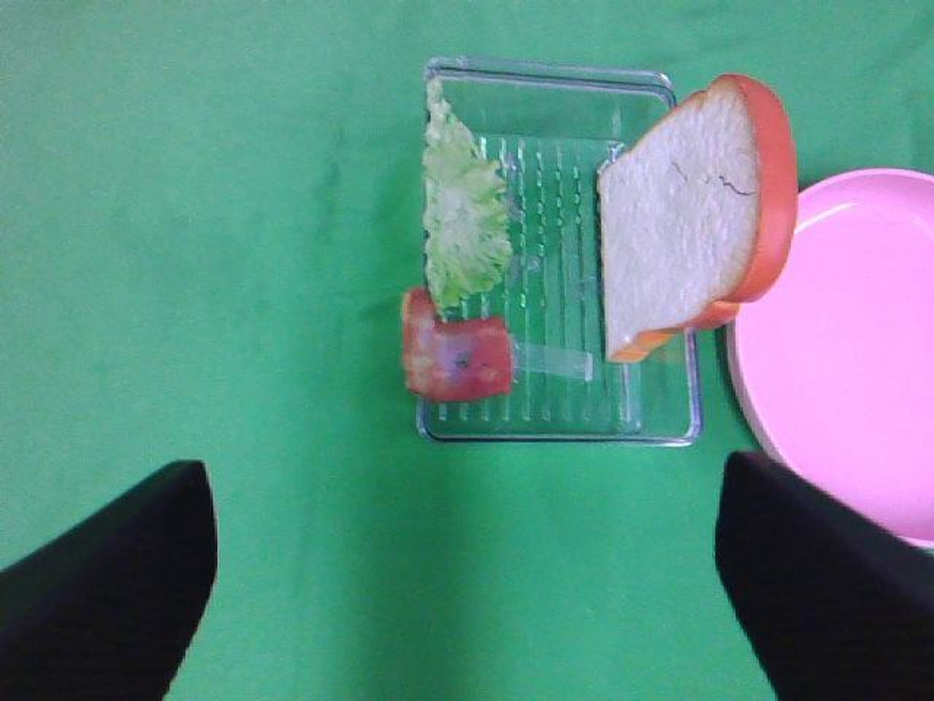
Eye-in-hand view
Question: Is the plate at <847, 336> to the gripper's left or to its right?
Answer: right

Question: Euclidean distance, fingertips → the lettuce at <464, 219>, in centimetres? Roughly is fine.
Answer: 28 centimeters

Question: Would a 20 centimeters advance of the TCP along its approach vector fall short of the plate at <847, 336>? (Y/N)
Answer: Y

